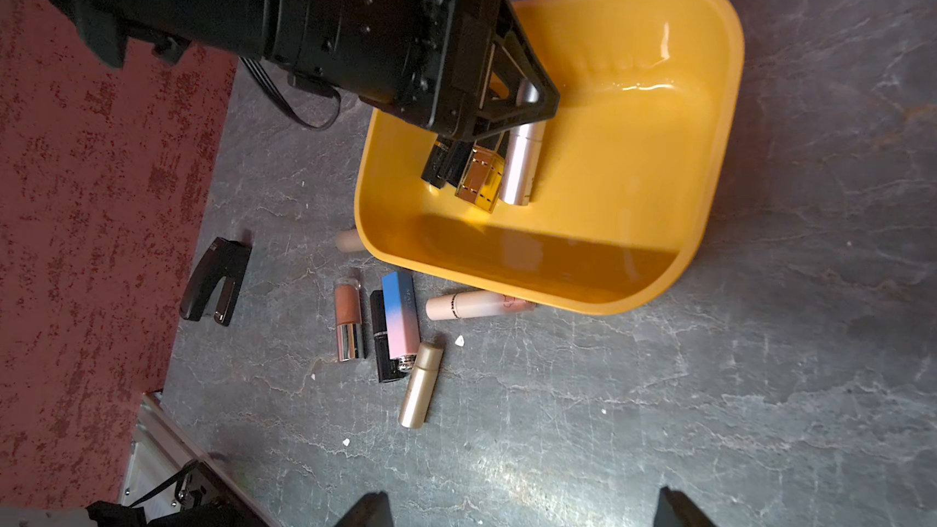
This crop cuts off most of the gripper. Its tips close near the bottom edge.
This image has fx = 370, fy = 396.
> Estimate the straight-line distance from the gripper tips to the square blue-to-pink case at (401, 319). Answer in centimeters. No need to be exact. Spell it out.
Twenty-four centimetres
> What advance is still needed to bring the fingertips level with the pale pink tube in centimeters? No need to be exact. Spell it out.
Nineteen centimetres
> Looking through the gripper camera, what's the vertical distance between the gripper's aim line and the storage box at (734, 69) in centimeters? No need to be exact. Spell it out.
Up by ten centimetres
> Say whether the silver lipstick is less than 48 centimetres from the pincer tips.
Yes
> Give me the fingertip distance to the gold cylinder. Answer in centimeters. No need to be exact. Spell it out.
Twenty-two centimetres
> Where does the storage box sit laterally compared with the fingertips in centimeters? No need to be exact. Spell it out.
Right by ten centimetres
